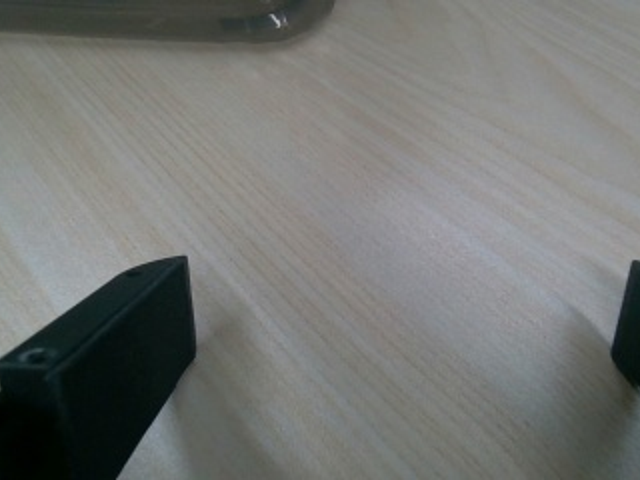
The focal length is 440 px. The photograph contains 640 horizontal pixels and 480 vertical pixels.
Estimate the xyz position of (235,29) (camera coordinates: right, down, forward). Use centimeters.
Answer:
(-2.8, -7.0, 14.6)

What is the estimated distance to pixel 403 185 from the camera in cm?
11.5

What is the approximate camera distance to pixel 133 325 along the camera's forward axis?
6.8 centimetres

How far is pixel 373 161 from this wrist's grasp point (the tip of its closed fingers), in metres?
0.032

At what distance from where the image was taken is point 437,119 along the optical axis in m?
0.125

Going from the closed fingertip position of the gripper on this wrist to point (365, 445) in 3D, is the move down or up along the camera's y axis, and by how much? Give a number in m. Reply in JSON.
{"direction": "down", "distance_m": 0.033}

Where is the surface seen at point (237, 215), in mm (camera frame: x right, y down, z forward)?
(-21, -6, 114)

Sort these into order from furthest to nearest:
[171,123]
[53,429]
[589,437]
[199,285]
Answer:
[171,123] → [199,285] → [589,437] → [53,429]

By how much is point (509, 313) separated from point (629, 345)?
0.080ft

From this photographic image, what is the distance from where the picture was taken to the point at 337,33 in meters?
0.145

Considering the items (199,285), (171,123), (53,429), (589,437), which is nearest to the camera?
(53,429)

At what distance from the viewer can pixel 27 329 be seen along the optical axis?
0.343 feet

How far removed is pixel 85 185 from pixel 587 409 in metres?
0.134

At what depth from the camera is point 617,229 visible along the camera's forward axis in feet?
0.342

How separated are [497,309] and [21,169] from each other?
131mm

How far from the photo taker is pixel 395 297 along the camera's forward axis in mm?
101

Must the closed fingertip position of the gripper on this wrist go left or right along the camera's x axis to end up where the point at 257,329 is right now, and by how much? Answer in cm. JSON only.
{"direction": "left", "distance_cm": 3.3}

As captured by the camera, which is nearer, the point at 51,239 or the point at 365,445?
the point at 365,445

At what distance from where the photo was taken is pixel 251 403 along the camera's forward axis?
0.093 meters

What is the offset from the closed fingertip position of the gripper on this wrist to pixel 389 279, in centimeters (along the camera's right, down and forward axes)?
(-0.2, 0.1, -0.8)

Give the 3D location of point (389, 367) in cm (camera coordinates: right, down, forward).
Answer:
(1.5, 2.8, 9.4)

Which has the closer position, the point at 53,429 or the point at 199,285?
the point at 53,429

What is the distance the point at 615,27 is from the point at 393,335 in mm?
132

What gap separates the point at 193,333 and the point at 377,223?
5.0cm

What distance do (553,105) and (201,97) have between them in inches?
4.18

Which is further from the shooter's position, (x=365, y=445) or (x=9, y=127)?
(x=9, y=127)

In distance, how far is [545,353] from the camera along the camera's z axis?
0.092 metres
